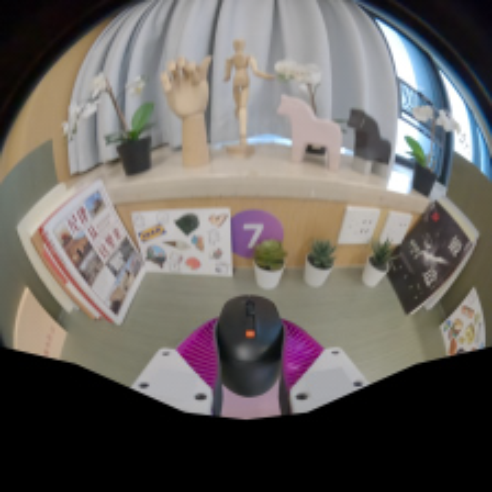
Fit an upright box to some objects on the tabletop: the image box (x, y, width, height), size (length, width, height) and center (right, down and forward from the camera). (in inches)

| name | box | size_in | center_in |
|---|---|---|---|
| small potted succulent | [253, 239, 35, 51] | [2.5, 1.5, 3.6] | [1.7, 1.8, 14.6] |
| small potted succulent | [303, 239, 33, 49] | [2.2, 1.5, 3.7] | [5.8, 1.8, 14.5] |

